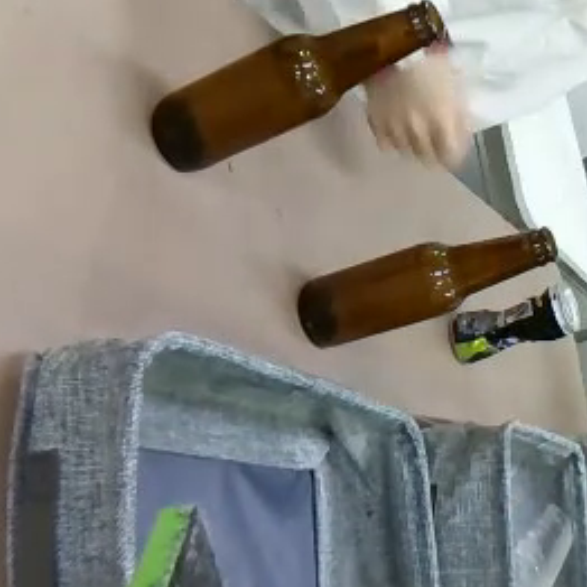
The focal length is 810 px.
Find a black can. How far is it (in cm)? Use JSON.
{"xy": [485, 334], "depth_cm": 82.2}
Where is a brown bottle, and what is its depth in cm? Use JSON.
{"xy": [285, 84], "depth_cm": 45.1}
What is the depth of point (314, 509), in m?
0.532
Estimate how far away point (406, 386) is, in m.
0.728
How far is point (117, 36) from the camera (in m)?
0.484
